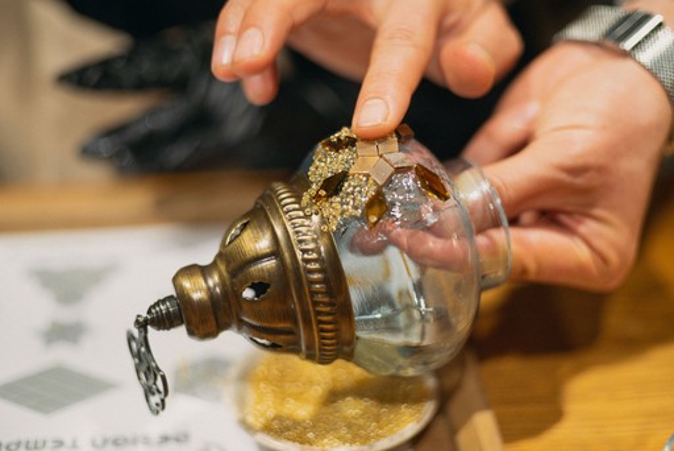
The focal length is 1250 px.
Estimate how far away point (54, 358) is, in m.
0.776
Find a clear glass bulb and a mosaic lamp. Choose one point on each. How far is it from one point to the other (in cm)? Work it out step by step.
Clear glass bulb: at (417, 259), depth ≈ 63.0 cm
Mosaic lamp: at (346, 263), depth ≈ 62.5 cm
Gap across the image ≈ 3.6 cm
Depth gap = 63.0 - 62.5 = 0.5 cm
Straight-line distance = √(gap across the image² + depth gap²) = √(3.6² + 0.5²) = 3.6 cm
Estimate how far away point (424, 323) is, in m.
0.642
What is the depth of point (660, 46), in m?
0.757
